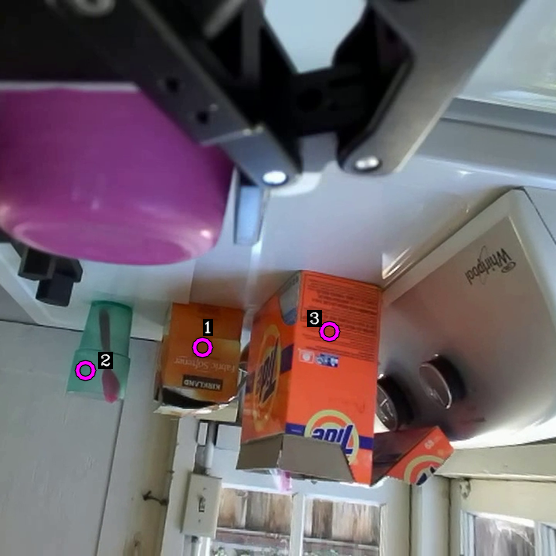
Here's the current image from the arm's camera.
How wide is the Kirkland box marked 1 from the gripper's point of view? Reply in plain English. Width-wise, the Kirkland box marked 1 comes in at 11.3 centimeters.
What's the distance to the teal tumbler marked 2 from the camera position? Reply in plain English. The teal tumbler marked 2 has a depth from the camera of 83.4 centimeters.
